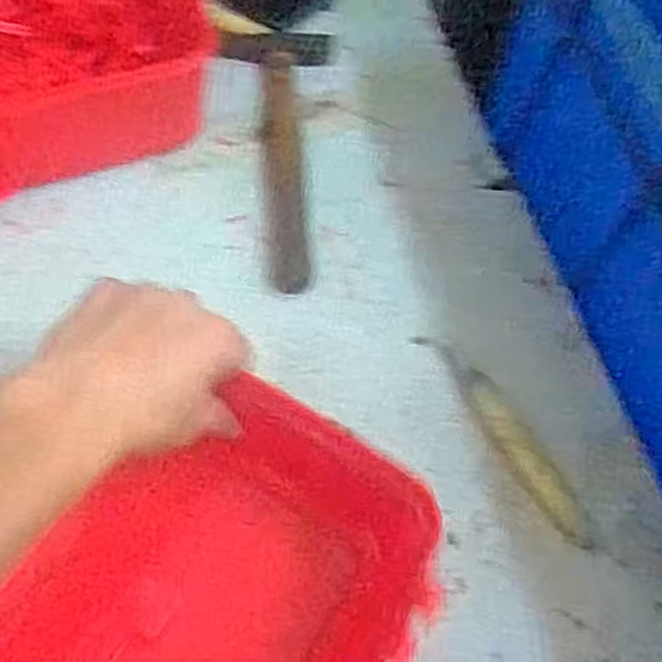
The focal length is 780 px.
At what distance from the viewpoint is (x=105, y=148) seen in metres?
0.542

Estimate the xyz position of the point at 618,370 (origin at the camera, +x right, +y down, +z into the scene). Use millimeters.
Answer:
(174, 24, 506)

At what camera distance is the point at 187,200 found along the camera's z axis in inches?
21.23

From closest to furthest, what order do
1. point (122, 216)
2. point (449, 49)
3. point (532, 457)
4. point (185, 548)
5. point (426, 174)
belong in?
point (185, 548) < point (532, 457) < point (122, 216) < point (426, 174) < point (449, 49)

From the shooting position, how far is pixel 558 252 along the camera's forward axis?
0.545 metres

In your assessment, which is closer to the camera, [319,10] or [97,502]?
[97,502]

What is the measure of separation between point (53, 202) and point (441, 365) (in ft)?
0.928

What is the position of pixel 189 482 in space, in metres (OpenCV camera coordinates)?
(-0.078, 0.083, 0.424)

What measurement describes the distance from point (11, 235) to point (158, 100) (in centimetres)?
14.3

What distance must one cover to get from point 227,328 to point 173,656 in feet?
0.567

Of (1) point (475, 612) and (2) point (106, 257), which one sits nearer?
(1) point (475, 612)

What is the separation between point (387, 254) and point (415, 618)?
25.8 centimetres

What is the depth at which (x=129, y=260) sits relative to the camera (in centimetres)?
51.1

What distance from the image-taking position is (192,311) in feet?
1.232

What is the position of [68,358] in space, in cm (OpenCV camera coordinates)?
(-11.4, 1.2, 32.9)

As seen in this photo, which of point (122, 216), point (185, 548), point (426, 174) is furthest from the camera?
point (426, 174)

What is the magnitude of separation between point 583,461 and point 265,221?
0.819 ft

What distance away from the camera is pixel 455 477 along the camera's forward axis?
0.461 metres

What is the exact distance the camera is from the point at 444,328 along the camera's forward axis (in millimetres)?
514

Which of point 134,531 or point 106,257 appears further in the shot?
point 106,257

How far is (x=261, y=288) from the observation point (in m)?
0.513

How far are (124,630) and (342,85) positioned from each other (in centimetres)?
41.2

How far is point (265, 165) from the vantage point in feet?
1.816
